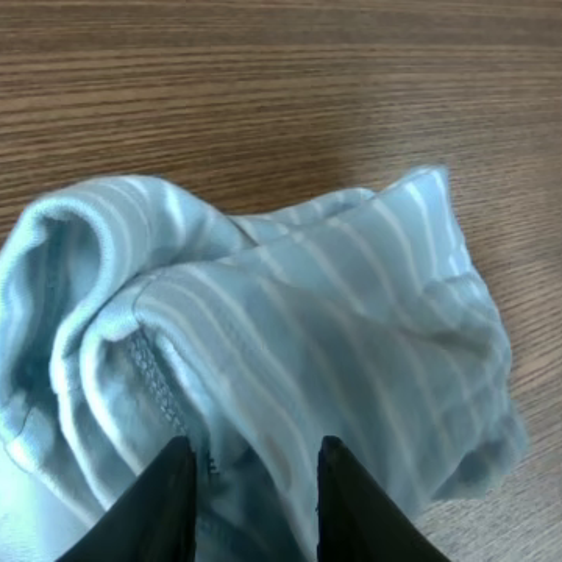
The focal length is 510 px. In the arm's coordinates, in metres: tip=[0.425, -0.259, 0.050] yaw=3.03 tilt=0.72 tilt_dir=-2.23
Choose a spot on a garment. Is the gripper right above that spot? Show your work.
Garment: at (258, 333)
Where the gripper would land: (234, 451)
Gap right in the image: about 0.005 m
Gap up in the image: about 0.025 m
Image right, in the arm's axes = (cos(yaw), sin(yaw)) = (cos(3.03), sin(3.03)) = (-0.994, 0.111)
Image up, in the arm's axes = (-sin(yaw), cos(yaw)) = (-0.111, -0.994)
Move = gap right * image right + gap up * image up = 0.005 * (-0.994, 0.111) + 0.025 * (-0.111, -0.994) = (-0.008, -0.024) m
New position = tip + move = (0.425, -0.259) + (-0.008, -0.024) = (0.417, -0.283) m
Distance to move = sqrt((-0.008)^2 + (-0.024)^2) = 0.025 m
Lined up (within 0.02 m)? 0.025 >= 0.02, so no
